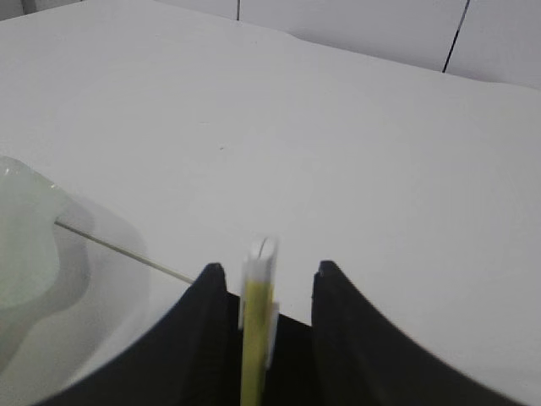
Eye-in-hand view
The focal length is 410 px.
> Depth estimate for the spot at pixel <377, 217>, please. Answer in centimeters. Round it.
37
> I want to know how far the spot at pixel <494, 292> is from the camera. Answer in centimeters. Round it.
31
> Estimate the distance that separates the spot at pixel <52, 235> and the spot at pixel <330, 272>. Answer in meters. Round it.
0.20
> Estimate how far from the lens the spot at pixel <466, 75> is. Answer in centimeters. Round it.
69
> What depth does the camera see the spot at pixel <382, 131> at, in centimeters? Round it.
51
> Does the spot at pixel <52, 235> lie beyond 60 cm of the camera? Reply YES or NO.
NO.
